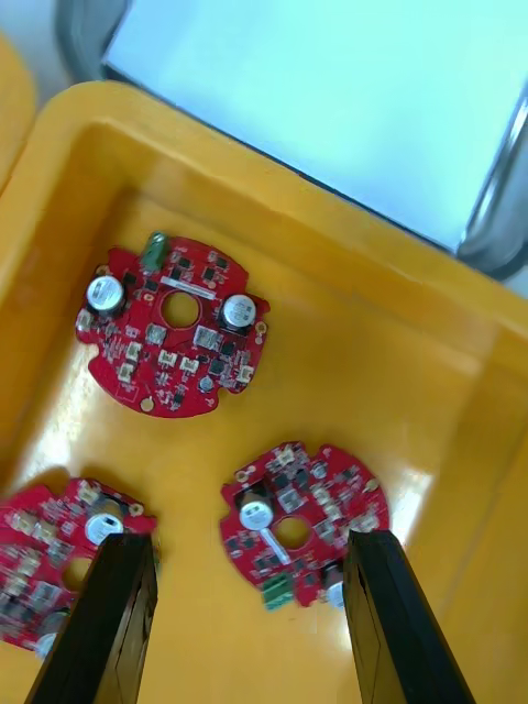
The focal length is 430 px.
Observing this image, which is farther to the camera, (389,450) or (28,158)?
(389,450)

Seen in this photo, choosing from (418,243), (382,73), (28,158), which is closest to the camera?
(28,158)

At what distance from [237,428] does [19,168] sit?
154 mm

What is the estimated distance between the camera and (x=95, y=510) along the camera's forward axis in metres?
0.20

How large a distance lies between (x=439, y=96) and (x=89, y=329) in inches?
9.00

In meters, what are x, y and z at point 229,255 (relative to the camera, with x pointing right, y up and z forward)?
(-0.013, 0.045, 0.228)

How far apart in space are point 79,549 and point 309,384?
0.475 feet

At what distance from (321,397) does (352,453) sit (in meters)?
0.04

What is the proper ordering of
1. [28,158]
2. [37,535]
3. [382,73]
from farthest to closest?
1. [382,73]
2. [37,535]
3. [28,158]

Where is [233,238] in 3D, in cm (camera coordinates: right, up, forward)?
(-1.0, 5.4, 22.7)

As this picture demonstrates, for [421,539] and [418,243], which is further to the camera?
[421,539]

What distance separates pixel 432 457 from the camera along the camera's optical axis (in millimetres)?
250

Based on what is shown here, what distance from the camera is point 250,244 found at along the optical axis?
22.7 centimetres

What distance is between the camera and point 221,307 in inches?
8.61

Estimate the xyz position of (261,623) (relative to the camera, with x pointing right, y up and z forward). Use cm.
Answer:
(0.4, -15.8, 24.0)

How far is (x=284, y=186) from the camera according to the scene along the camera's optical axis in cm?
16.6

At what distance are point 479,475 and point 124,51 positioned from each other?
0.996ft

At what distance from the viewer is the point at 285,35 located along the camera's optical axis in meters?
0.23

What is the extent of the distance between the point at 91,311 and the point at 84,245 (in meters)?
0.03

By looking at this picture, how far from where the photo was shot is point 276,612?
0.791 ft

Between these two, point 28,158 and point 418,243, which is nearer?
point 28,158

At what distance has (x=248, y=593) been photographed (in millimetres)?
238

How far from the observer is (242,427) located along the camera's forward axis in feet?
0.76
